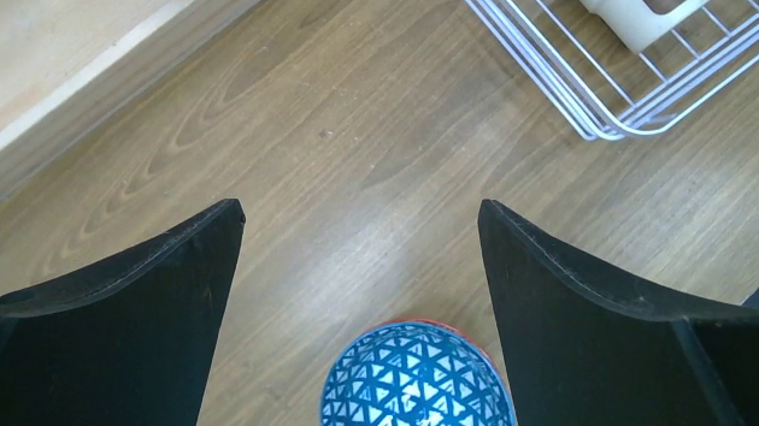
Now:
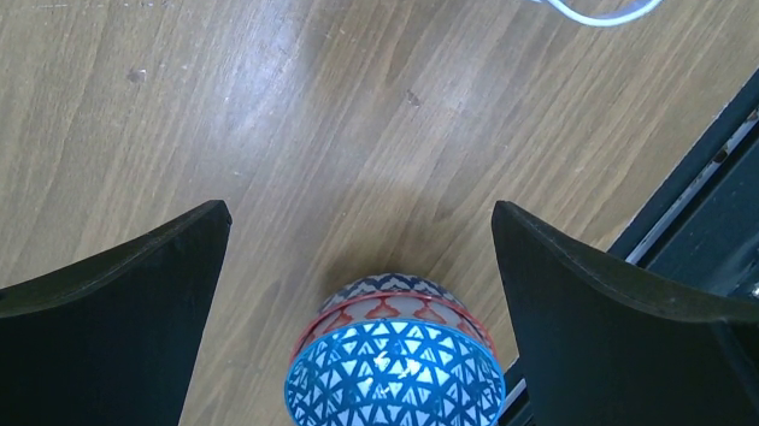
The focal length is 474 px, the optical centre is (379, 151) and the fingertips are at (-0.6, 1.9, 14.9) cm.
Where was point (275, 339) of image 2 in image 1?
[315, 378]
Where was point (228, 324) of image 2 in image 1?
[286, 346]
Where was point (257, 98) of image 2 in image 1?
[391, 173]
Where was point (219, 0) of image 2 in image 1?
[395, 107]
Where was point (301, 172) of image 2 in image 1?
[397, 237]
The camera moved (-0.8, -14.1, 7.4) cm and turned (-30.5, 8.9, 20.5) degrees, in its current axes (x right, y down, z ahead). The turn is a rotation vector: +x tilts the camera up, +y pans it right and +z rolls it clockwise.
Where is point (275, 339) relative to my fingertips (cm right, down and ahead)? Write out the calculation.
In image 1: (315, 378)
Lens distortion: small
Corrected for the turn = (315, 378) rotated by (30.5, -8.9, -20.5) degrees = (283, 136)
Disparity in y = 136 - 339 = -203 px
Pixels from centre = 136 - 151 = -15 px
Depth = (focal length · move down - pixels from centre · move ahead) / disparity = (474 · (-14.1) - (-15) · 7.4) / (-203) = (-6683.4 - (-111)) / (-203) = -6572.4 / (-203) = 32.4 cm
Right of the camera ≈ -7.2 cm
Down from the camera ≈ 13.0 cm
Offset = (right, down, depth) - fingertips = (-7.2, 13.0, 32.4) - (-0.6, 1.9, 14.9) = (-6.6, 11.1, 17.5) cm
If I closed now, would that point be between the fingertips? no
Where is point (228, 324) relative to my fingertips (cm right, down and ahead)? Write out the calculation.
In image 1: (286, 346)
Lens distortion: small
Corrected for the turn = (286, 346) rotated by (30.5, -8.9, -20.5) degrees = (245, 122)
Disparity in y = 122 - 324 = -202 px
Pixels from centre = 122 - 151 = -29 px
Depth = (focal length · move down - pixels from centre · move ahead) / disparity = (474 · (-14.1) - (-29) · 7.4) / (-202) = (-6683.4 - (-214.6)) / (-202) = -6468.8 / (-202) = 32.0 cm
Right of the camera ≈ -10.3 cm
Down from the camera ≈ 11.8 cm
Offset = (right, down, depth) - fingertips = (-10.3, 11.8, 32.0) - (-0.6, 1.9, 14.9) = (-9.7, 9.9, 17.1) cm
If I closed now, would that point be between the fingertips? no
